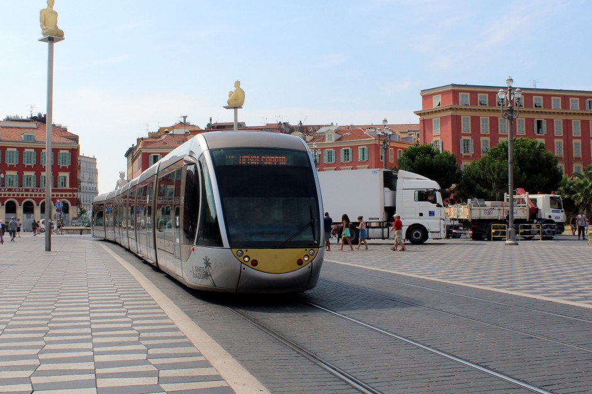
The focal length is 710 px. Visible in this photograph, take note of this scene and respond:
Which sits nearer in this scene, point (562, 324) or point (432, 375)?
point (432, 375)

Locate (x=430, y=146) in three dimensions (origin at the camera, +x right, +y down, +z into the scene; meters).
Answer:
(14.00, -5.29, 74.17)

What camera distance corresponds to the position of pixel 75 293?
1362 centimetres

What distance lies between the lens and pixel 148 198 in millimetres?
19455

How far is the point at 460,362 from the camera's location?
7391 millimetres

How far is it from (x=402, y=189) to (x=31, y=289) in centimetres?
2367

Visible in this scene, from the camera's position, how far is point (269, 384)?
6.39 metres

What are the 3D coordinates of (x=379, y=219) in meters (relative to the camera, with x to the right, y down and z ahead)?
(4.20, 1.12, 35.65)

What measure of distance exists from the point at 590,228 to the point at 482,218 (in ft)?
22.5

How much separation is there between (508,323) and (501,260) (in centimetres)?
1439

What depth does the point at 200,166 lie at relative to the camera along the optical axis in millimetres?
12532

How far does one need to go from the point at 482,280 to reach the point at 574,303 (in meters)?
4.29

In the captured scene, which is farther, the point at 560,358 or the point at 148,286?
the point at 148,286

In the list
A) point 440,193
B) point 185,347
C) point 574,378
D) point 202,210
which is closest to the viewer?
point 574,378

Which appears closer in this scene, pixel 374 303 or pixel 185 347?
pixel 185 347

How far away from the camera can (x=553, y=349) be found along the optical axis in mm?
8210

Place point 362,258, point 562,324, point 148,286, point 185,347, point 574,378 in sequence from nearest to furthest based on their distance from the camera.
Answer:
point 574,378 < point 185,347 < point 562,324 < point 148,286 < point 362,258

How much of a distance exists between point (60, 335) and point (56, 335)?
47mm

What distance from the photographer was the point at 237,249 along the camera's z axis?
453 inches

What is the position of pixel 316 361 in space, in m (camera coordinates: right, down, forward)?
(0.21, 1.72, 7.43)

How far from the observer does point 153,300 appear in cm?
1261

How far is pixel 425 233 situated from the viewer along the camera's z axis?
35493 mm

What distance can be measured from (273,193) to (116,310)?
3.25m
